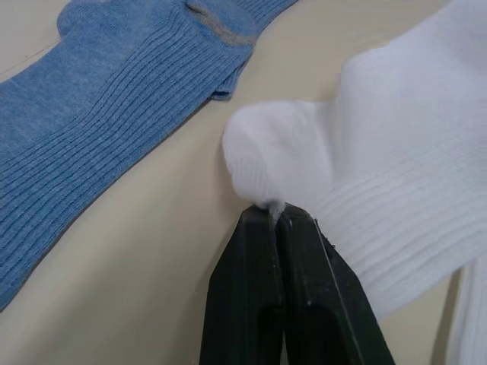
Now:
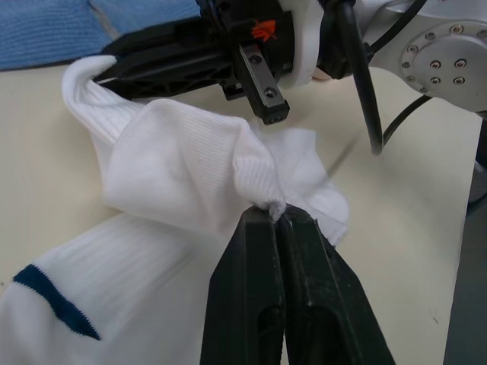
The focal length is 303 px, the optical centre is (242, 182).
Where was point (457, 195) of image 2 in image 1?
out of view
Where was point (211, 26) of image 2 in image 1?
out of view
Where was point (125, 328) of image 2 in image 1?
out of view
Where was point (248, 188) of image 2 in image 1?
moved
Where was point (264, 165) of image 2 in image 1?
moved
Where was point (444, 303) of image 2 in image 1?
out of view
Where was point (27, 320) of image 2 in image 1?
out of view
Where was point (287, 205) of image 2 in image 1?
on the gripper
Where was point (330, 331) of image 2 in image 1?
on the gripper
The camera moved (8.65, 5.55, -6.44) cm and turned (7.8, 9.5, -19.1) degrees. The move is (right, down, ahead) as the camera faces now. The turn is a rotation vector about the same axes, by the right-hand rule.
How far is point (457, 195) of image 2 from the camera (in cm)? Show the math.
Match in image 1: out of view, so can't triangulate
Depth by eye: about 30.4 cm
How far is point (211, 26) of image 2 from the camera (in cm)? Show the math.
Match in image 1: out of view, so can't triangulate
Depth by eye: about 14.8 cm
